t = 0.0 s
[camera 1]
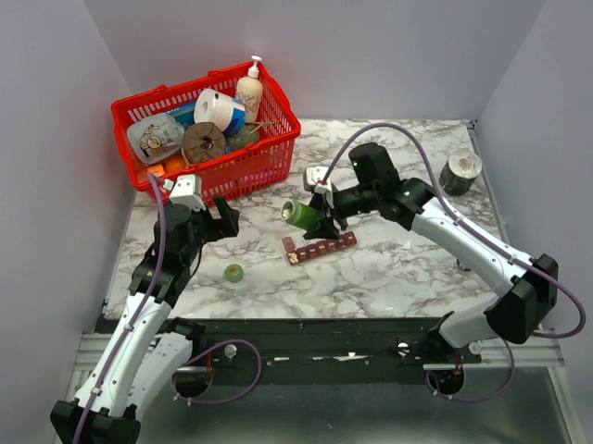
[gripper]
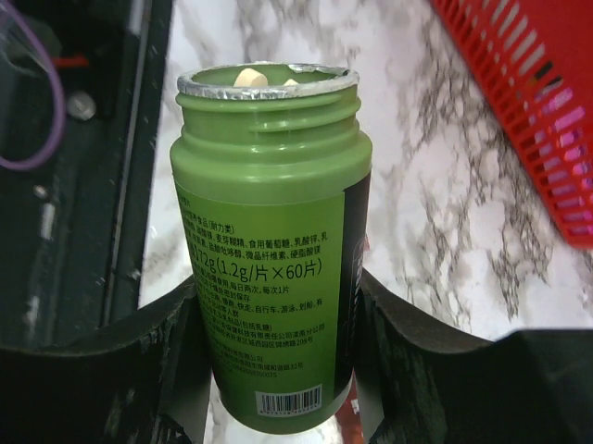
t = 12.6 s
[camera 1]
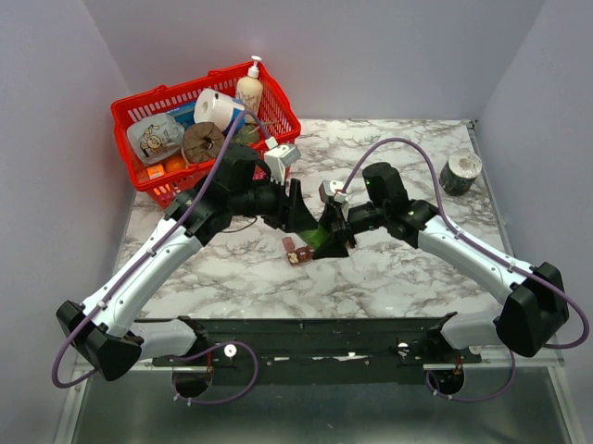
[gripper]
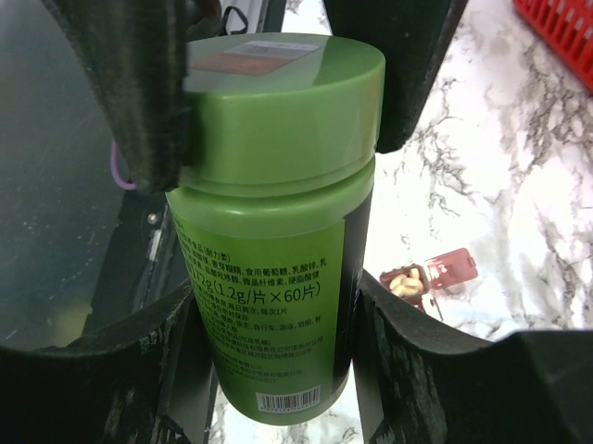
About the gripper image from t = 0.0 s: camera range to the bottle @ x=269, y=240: 77mm.
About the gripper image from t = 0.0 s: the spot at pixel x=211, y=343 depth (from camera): 106mm.
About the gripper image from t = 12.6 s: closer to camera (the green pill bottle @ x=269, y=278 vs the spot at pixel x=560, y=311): The green pill bottle @ x=269, y=278.
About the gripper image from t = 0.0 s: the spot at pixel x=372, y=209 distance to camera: 387mm.
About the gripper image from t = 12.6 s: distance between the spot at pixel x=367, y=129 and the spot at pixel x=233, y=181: 27mm.
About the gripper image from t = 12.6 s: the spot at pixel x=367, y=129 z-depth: 68mm.
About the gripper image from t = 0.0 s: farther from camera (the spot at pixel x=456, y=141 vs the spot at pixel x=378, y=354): The spot at pixel x=456, y=141.
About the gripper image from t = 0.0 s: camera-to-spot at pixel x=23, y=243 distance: 364mm.
